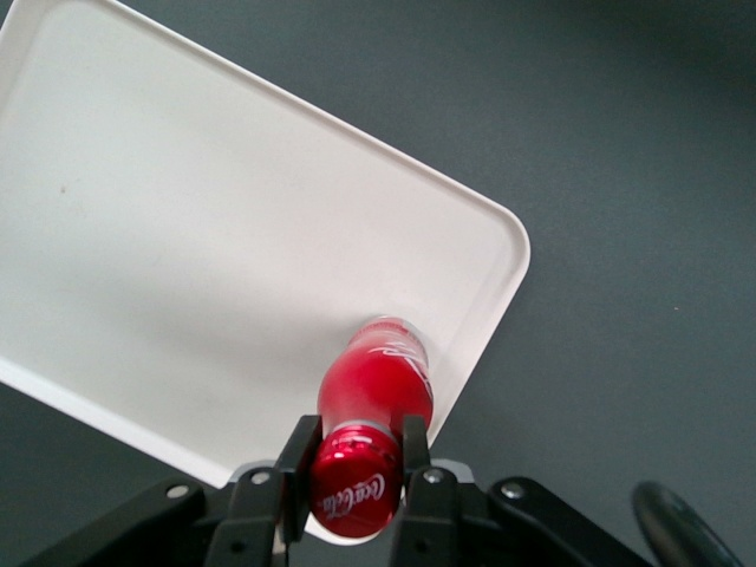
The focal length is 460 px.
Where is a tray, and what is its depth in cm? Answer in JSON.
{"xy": [203, 230], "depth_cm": 30.7}
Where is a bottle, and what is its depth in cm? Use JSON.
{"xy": [376, 384], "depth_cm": 17.0}
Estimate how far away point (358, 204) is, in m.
0.308
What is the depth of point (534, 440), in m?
0.324
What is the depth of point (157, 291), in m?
0.309
